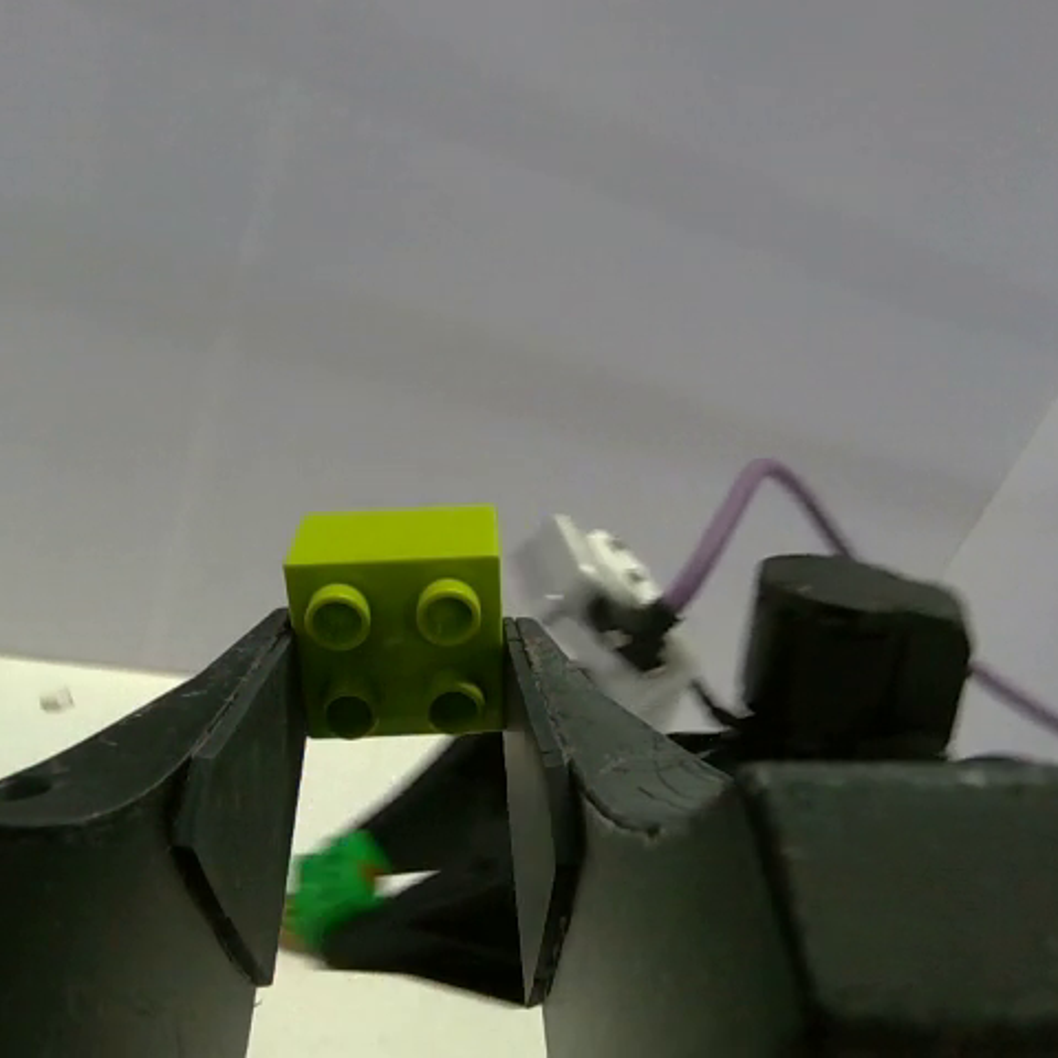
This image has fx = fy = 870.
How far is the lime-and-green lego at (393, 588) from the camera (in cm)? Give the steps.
True size ~ 3.4 cm
Edge pixels: (390, 511), (399, 732)
Size in pixels = sqrt((399 - 390)**2 + (732 - 511)**2) = 221 px
Distance from the camera = focal length * true size / size in pixels = 870 * 3.4 / 221 = 13.4 cm
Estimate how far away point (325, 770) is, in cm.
73.6
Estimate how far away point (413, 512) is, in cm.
13.7
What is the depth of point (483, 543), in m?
0.126
